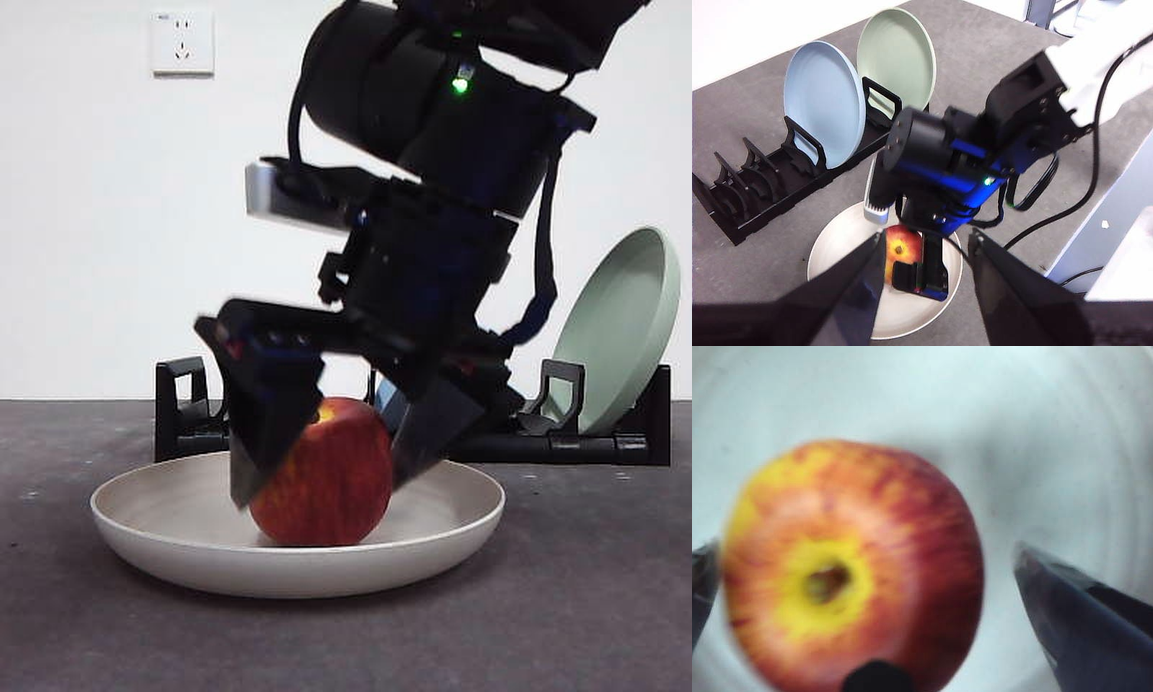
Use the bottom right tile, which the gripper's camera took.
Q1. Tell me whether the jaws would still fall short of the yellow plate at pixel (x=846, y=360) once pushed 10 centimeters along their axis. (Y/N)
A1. N

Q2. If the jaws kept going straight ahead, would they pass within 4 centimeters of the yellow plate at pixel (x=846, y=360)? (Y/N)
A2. N

